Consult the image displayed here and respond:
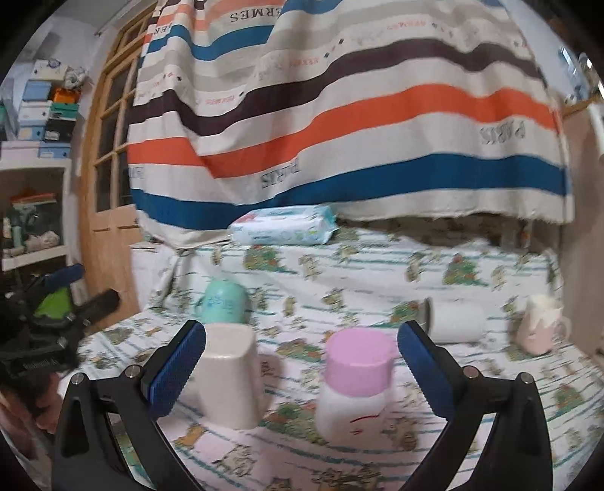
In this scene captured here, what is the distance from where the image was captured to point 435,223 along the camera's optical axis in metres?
0.499

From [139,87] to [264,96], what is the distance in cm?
47.6

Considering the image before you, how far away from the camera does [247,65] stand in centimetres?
43.0

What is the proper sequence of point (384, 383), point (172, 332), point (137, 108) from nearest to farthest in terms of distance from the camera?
1. point (384, 383)
2. point (172, 332)
3. point (137, 108)

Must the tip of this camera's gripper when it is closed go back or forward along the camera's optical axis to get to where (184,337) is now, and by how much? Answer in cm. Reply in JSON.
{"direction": "back", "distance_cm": 4.1}

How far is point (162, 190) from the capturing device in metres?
0.457

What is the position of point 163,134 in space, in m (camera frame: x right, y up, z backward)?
(-0.330, 0.287, -0.425)

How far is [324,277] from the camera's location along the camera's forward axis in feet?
1.417

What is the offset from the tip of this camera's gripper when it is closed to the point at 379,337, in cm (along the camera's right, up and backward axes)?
(6.9, -3.9, -6.4)

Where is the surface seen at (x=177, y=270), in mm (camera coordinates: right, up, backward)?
(-283, -35, -476)

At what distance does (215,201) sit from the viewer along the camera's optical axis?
19.16 inches

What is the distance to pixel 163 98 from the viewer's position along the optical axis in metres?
0.389

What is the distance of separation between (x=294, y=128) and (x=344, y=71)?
0.589 ft

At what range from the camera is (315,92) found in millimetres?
430

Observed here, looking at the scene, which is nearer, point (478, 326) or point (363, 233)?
point (478, 326)

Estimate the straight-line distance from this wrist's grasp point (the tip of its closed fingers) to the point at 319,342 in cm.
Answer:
26.9

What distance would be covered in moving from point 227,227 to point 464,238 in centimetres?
55.3

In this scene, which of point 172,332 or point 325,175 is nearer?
point 172,332

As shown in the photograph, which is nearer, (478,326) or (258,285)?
(478,326)

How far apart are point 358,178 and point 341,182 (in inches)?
1.43

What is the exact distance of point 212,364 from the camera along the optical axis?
0.569 ft

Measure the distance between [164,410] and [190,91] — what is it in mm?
661

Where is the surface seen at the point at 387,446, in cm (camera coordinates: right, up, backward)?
(8.4, -18.8, -15.8)

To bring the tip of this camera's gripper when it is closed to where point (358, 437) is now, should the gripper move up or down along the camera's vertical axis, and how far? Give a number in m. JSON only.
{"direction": "down", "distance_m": 0.134}

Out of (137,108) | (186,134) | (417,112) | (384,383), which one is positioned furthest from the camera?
(137,108)

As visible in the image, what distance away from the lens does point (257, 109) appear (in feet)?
1.374

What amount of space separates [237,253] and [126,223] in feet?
2.293
